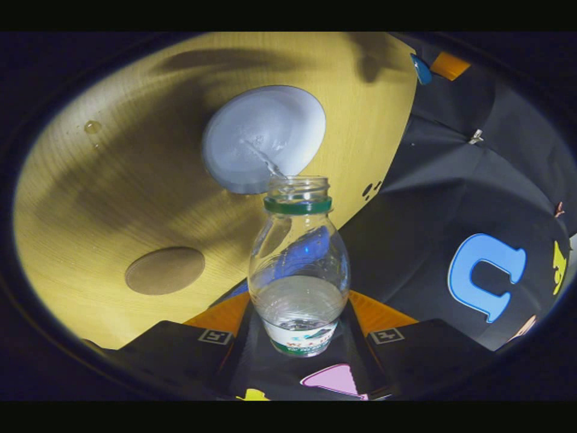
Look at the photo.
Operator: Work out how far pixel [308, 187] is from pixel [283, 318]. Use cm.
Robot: Approximately 8.2 cm.
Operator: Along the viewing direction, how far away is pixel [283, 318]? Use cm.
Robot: Around 8.9 cm.
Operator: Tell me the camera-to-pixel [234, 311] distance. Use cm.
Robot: 9.6 cm or so.
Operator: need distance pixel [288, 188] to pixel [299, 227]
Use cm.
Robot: The distance is about 2.2 cm.
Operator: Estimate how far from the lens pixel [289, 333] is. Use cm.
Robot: The camera is 9.1 cm from pixel [289, 333].
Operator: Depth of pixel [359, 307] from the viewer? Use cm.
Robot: It's 9.6 cm away.
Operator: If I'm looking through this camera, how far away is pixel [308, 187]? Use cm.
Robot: 8.4 cm.
